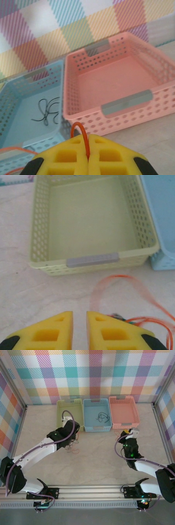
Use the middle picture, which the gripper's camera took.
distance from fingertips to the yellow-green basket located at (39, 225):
26 centimetres
